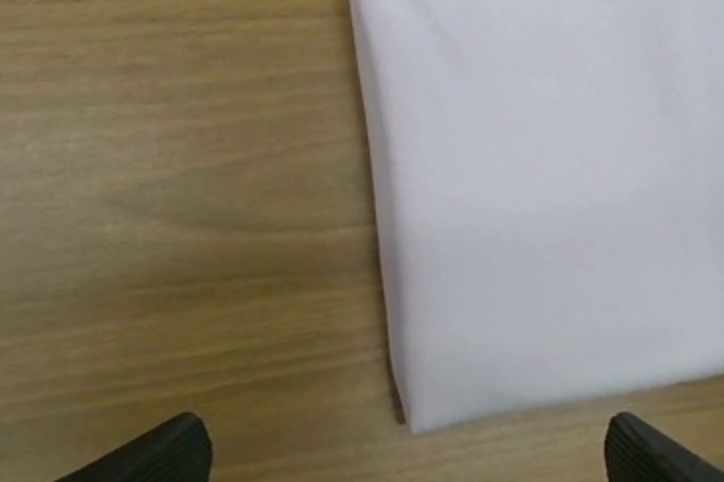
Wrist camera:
Q1. The gripper tips — how far from the white cloth seen at (x=665, y=76) (metres)? Roughly is fine. Digits only.
A1. 0.17

